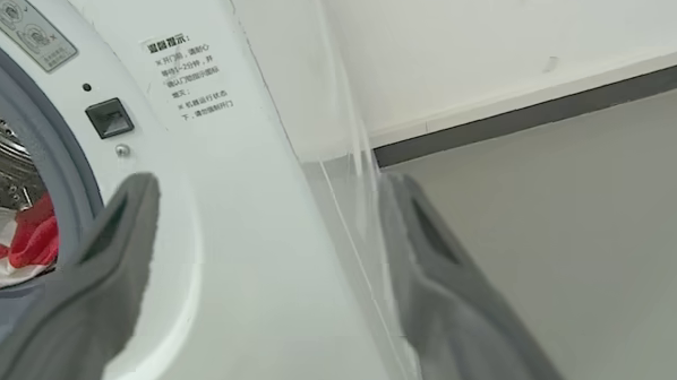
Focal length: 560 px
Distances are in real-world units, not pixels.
The spot at pixel (x=639, y=260) lies at a distance from the spot at pixel (x=13, y=44) of about 72.5 cm.
Subtracting the depth of the spot at pixel (x=13, y=44) from that of the spot at pixel (x=385, y=157) gives 75.5 cm.
Looking through the camera, the spot at pixel (x=51, y=37) is about 28.4 cm away.
The estimated depth of the spot at pixel (x=293, y=184) from the camera is 32.5 cm.
The camera's distance to the spot at pixel (x=591, y=331) comes out to 68.0 cm.
Out of the spot at pixel (x=254, y=227) and the spot at pixel (x=639, y=260), the one further from the camera is the spot at pixel (x=639, y=260).
Taking depth into account, the spot at pixel (x=293, y=184) and the spot at pixel (x=254, y=227) are 4.1 cm apart.
The 3D distance between the spot at pixel (x=591, y=331) and the spot at pixel (x=385, y=157) comes to 46.8 cm.
